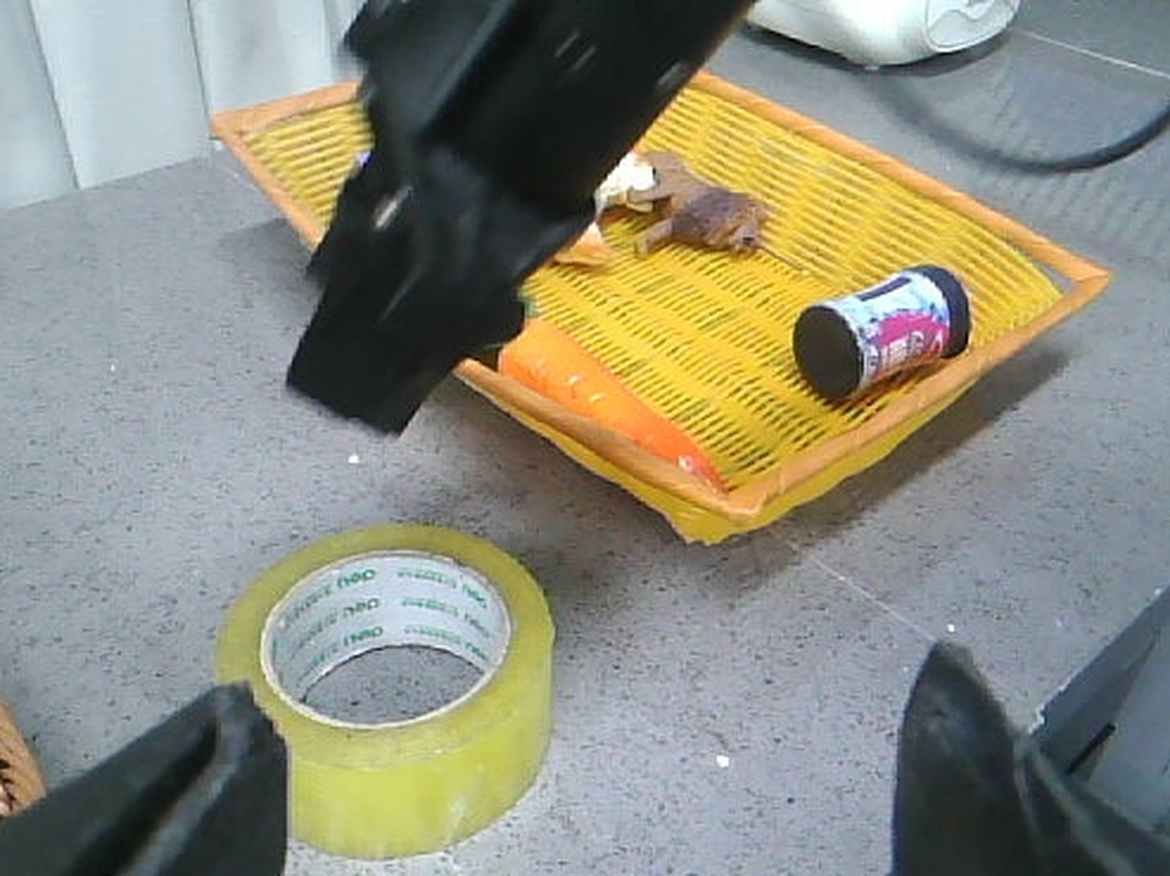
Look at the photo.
For my lab report, what is the width of the small can, in cm?

4.4 cm.

Quick question, how long is the small can, in cm?

8.9 cm.

